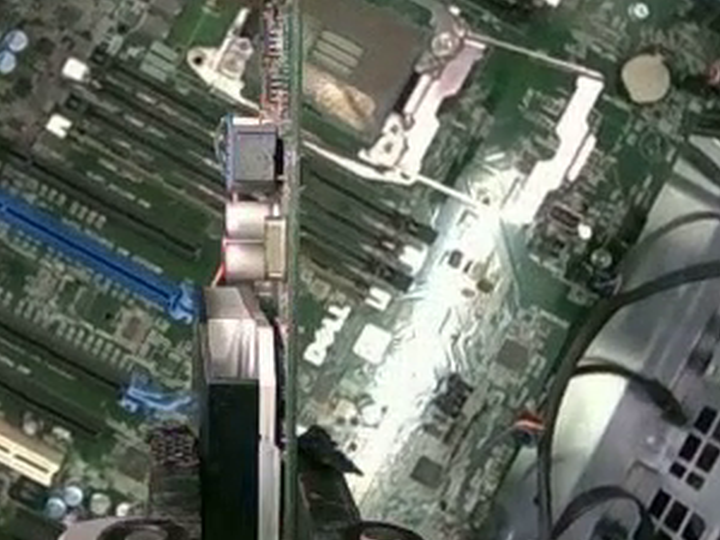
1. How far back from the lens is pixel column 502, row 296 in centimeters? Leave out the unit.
39.6
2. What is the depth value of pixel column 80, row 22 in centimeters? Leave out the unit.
35.1
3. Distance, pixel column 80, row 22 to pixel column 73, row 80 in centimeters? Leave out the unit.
2.3
